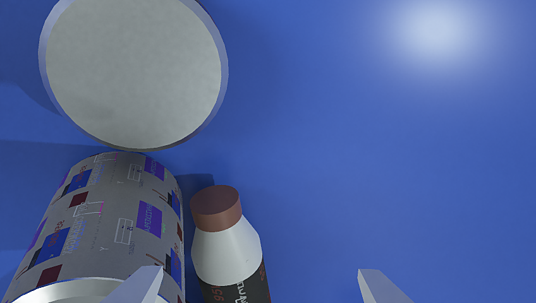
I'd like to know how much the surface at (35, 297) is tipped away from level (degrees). 45
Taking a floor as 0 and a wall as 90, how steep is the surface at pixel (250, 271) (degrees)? 33
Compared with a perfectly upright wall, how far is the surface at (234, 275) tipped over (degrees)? 85
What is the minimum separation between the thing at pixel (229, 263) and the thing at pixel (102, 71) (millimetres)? 43
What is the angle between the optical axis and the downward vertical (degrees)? 30
